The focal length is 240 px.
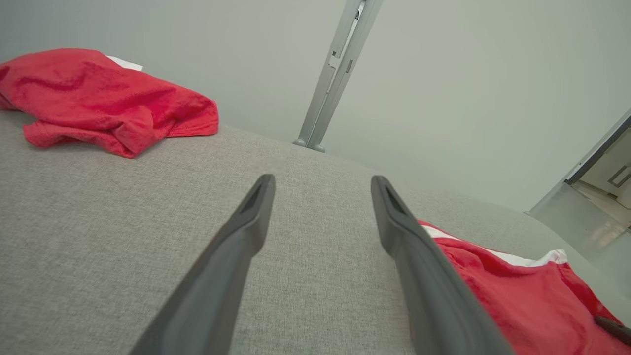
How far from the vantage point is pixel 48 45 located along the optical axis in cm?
55.8

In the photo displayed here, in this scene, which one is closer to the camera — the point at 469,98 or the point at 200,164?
the point at 200,164

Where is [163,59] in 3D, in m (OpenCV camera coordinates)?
(-0.385, -0.279, 0.601)

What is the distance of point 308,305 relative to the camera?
188 millimetres

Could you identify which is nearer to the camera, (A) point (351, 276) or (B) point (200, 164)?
(A) point (351, 276)

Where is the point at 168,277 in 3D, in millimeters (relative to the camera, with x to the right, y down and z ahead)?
(-105, 77, 169)

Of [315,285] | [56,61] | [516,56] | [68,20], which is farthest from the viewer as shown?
[516,56]

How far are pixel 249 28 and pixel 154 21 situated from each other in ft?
0.73

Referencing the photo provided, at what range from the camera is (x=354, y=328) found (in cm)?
18.6

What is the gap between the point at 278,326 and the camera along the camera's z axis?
169 millimetres

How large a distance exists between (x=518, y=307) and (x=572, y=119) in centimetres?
88.3

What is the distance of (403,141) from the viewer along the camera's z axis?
769 mm

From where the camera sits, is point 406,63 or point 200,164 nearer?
point 200,164

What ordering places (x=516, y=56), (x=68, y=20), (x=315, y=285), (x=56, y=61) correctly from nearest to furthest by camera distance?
(x=315, y=285)
(x=56, y=61)
(x=68, y=20)
(x=516, y=56)

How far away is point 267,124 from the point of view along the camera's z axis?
2.332 ft

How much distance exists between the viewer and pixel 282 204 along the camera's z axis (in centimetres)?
26.9

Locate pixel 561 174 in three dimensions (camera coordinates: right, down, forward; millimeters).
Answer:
(939, 19, 888)

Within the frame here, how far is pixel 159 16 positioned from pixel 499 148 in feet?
3.48

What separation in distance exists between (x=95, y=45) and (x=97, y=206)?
2.048ft

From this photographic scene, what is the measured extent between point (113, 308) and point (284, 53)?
609mm

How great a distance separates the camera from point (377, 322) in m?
0.20

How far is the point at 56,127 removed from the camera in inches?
8.75

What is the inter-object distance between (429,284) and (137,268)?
192 mm
